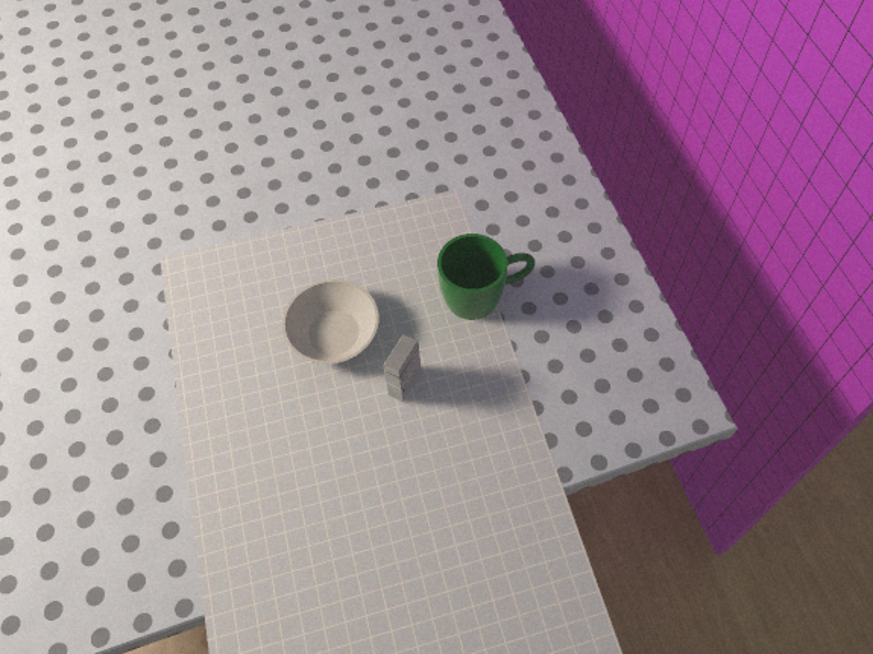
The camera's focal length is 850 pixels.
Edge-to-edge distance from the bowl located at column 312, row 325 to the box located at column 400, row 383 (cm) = 4
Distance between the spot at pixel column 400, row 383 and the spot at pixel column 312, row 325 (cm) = 15
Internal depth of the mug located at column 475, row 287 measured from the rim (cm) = 7
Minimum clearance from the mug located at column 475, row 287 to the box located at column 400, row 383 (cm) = 7
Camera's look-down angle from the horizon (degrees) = 61
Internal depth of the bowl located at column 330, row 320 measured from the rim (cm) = 3
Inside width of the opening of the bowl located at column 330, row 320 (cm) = 10
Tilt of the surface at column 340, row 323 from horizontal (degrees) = 0
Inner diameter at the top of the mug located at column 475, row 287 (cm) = 7
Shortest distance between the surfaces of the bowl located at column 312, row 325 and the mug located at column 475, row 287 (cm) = 7
